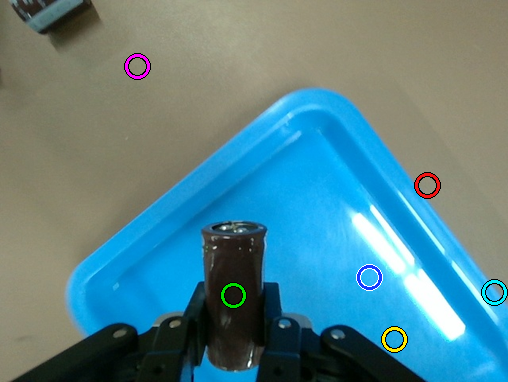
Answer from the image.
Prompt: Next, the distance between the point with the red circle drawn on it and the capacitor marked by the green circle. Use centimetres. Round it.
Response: around 18 cm

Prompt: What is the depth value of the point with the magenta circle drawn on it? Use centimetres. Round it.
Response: around 25 cm

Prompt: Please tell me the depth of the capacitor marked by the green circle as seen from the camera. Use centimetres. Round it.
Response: around 13 cm

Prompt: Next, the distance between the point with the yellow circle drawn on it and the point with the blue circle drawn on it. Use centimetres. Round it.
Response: around 5 cm

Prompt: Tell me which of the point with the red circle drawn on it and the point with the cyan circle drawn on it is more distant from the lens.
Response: the point with the red circle drawn on it

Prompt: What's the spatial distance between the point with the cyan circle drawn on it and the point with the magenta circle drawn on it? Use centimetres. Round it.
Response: around 30 cm

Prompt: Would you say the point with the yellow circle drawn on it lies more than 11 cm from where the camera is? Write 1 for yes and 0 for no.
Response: 1

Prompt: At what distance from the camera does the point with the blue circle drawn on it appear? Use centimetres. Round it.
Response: around 24 cm

